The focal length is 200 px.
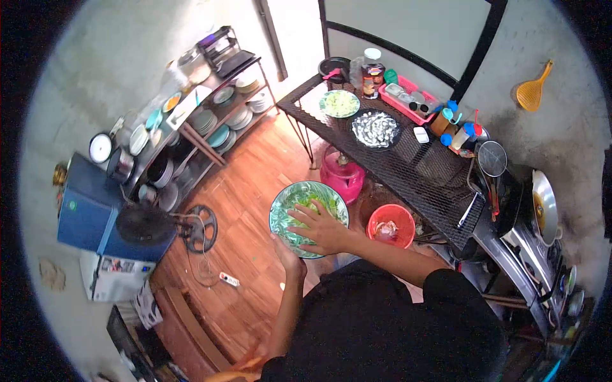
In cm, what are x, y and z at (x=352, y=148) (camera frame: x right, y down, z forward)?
(15.4, -20.6, 88.7)

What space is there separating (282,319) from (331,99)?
1001 millimetres

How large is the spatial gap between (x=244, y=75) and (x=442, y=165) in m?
1.770

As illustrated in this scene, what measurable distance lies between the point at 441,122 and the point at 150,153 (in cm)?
196.6

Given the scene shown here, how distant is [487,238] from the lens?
69.7 cm

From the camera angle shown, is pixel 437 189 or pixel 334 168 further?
pixel 334 168

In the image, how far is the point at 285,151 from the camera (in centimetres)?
175.6

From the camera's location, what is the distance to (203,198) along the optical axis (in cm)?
173.7

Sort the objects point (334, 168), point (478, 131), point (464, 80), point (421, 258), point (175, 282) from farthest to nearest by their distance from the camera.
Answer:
point (175, 282) → point (334, 168) → point (478, 131) → point (464, 80) → point (421, 258)

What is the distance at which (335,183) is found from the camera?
3.880ft

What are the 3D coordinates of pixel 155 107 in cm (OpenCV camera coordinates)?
(-142.7, -73.9, 113.6)

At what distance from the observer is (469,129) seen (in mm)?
685

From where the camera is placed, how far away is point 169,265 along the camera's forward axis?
1513mm

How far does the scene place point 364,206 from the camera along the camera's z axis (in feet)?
5.231

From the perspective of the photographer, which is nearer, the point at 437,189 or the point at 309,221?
the point at 309,221

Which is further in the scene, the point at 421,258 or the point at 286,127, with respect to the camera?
the point at 286,127

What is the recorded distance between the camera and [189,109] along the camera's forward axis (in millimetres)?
1142

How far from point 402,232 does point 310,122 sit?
977 mm

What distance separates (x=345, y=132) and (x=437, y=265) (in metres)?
0.732

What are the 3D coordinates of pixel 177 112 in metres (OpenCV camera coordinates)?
(-1.142, -0.648, 1.176)

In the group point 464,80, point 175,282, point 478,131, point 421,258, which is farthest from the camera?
point 175,282

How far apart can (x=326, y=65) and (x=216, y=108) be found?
1123 mm

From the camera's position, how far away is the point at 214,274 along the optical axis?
146.6 cm
